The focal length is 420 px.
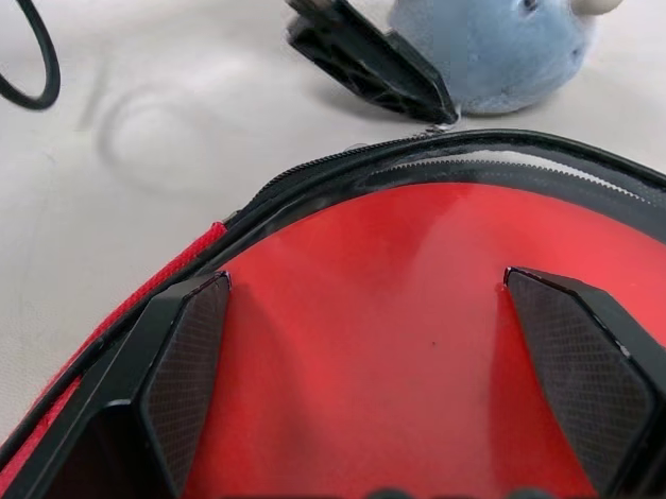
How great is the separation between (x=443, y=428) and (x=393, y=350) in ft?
0.065

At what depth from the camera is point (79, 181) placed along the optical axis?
0.153 m

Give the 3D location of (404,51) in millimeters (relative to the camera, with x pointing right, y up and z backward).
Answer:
(26, 72, -151)

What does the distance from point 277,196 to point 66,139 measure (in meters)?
0.108

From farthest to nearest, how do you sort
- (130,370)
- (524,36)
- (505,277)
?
(524,36) → (505,277) → (130,370)

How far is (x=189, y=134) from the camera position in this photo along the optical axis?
17.0cm

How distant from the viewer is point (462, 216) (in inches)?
4.78

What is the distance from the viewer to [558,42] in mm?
151

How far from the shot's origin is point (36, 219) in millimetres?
141

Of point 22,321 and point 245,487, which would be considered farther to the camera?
point 22,321

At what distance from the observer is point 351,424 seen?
90 millimetres

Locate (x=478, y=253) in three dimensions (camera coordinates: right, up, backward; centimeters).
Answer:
(3.9, -0.1, -11.4)

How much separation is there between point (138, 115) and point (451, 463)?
173 millimetres

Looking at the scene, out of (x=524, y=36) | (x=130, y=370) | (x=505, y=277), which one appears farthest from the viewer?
(x=524, y=36)

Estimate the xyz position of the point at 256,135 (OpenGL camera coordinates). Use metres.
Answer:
(-0.031, 0.046, -0.168)

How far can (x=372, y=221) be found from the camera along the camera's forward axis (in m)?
0.121

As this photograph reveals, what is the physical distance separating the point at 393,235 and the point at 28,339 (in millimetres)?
106

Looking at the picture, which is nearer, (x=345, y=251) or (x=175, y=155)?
(x=345, y=251)

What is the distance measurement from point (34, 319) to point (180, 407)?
7.7 cm

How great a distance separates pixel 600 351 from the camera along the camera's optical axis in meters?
0.069

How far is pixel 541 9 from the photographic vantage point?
144mm
